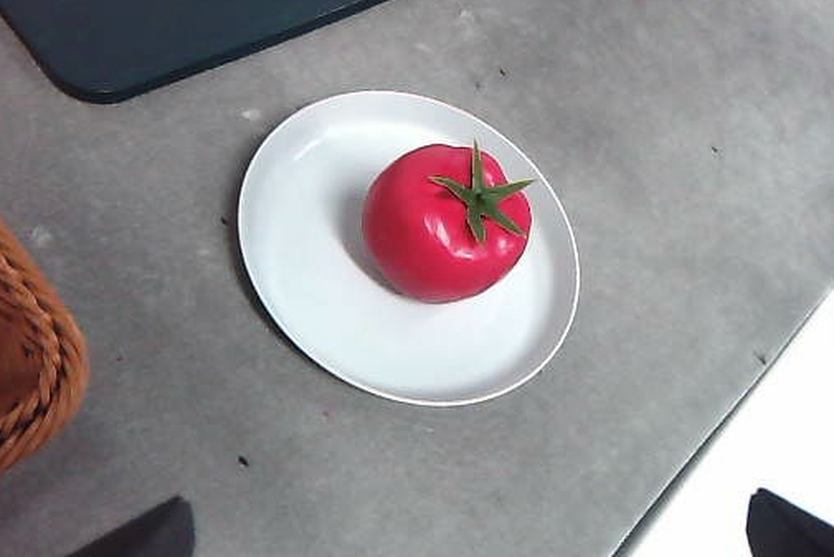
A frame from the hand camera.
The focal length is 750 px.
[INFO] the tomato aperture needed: 8 cm
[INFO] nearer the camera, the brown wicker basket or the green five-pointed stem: the brown wicker basket
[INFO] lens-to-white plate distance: 38 cm
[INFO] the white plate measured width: 19 cm
